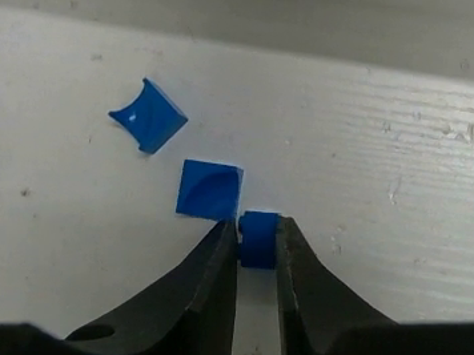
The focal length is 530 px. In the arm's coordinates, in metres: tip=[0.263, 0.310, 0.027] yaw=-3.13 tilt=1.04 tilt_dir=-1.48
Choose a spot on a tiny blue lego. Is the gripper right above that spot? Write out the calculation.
Tiny blue lego: at (257, 234)
Where the gripper would land: (258, 231)
Error right in the picture ≈ -0.001 m
Error up in the picture ≈ -0.001 m
Picture right, in the arm's axes = (cos(yaw), sin(yaw)) = (cos(-3.13), sin(-3.13)) = (-1.000, -0.012)
Picture up, in the arm's axes = (-sin(yaw), cos(yaw)) = (0.012, -1.000)
Move = error right × picture right + error up × picture up = -0.001 × (-1.000, -0.012) + (-0.001) × (0.012, -1.000) = (0.001, 0.001) m
Goal = tip + move = (0.263, 0.310) + (0.001, 0.001) = (0.264, 0.311) m
Distance to move = √(0.001² + 0.001²) = 0.001 m
Lined up (within 0.02 m)? 0.001 < 0.02, so yes
